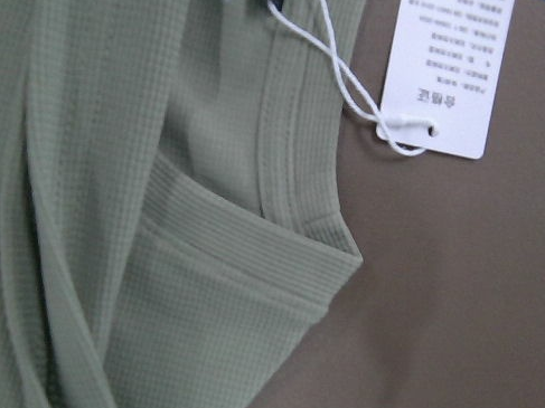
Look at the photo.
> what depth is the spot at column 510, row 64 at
18.0 centimetres.
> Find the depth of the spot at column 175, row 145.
16.5 centimetres.
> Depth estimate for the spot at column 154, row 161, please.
16.5 centimetres.
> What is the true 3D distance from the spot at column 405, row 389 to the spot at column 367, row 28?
12.7 centimetres.
